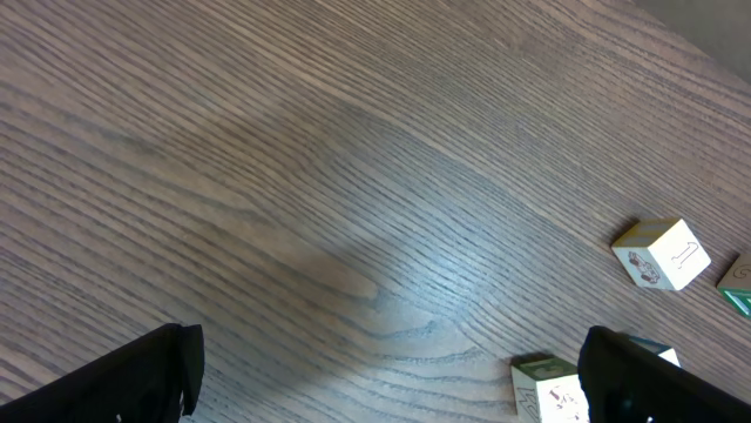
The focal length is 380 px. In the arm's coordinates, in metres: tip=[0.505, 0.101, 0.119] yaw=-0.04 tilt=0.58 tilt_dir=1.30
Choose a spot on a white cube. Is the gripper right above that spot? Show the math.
White cube: at (658, 250)
Spot straight below the gripper: (342, 295)
Offset right in the picture ≈ 0.175 m
Offset up in the picture ≈ 0.027 m
Picture right, in the arm's axes = (cos(yaw), sin(yaw)) = (cos(-0.04), sin(-0.04)) = (0.999, -0.040)
Picture up, in the arm's axes = (-sin(yaw), cos(yaw)) = (0.040, 0.999)
Move = offset right × picture right + offset up × picture up = 0.175 × (0.999, -0.040) + 0.027 × (0.040, 0.999) = (0.176, 0.020) m
Goal = tip + move = (0.505, 0.101) + (0.176, 0.020) = (0.681, 0.121) m
Distance to move = √(0.176² + 0.020²) = 0.177 m
Lined up (within 0.02 m)? 0.177 ≥ 0.02, so no
